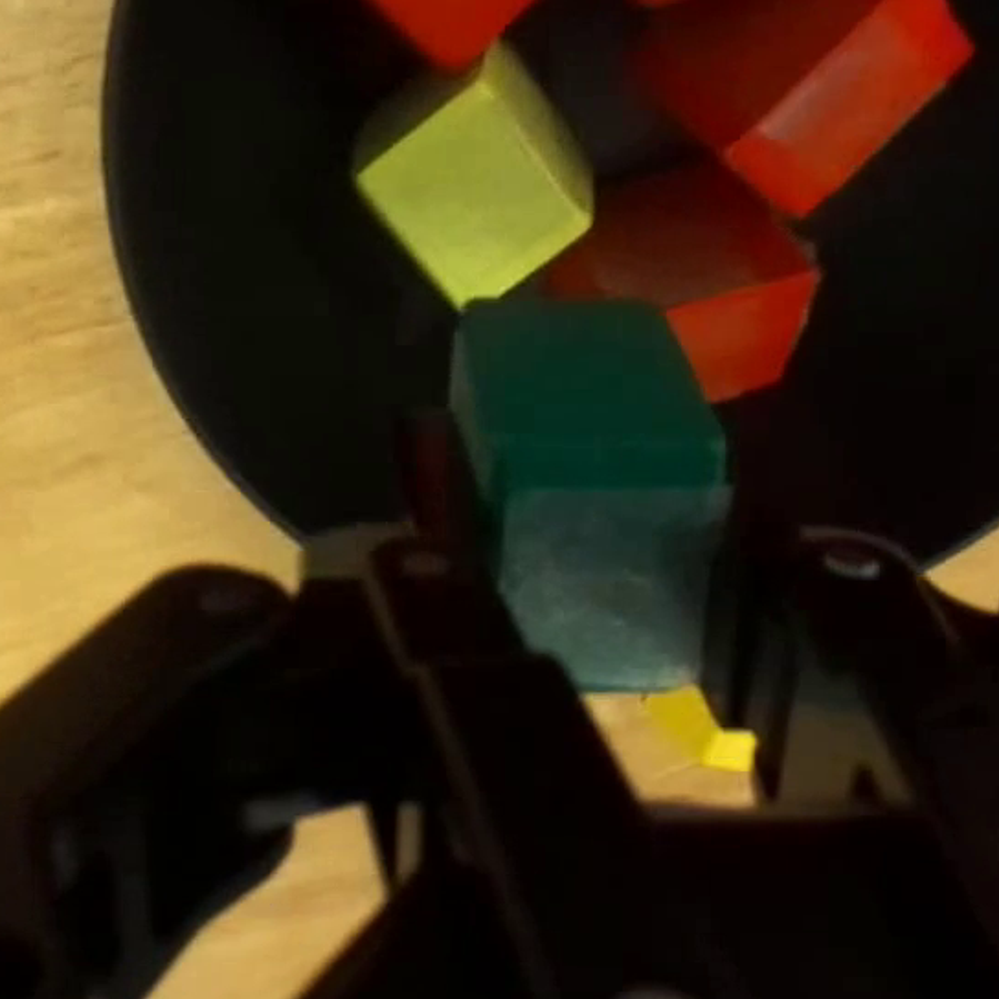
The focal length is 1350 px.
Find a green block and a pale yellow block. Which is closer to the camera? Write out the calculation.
Green block: at (594, 399), depth ~ 15.1 cm
Pale yellow block: at (478, 179), depth ~ 22.7 cm
Comparison: 15.1 < 22.7
Answer: green block
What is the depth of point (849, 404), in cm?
26.0
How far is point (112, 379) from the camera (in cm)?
27.5
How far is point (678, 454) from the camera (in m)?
0.14
